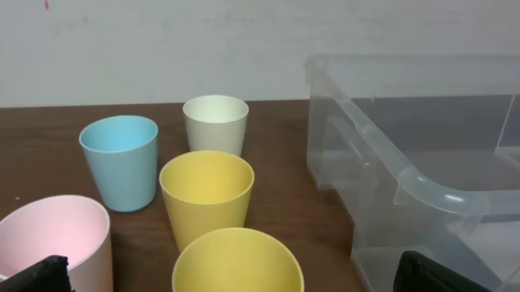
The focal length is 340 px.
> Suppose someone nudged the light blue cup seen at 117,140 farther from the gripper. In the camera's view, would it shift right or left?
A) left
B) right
A
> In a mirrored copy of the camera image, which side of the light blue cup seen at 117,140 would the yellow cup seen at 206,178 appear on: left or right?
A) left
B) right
A
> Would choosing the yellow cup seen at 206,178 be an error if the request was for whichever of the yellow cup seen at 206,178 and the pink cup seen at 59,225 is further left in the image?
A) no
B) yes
B
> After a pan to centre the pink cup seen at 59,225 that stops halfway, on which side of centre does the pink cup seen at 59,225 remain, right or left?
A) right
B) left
B
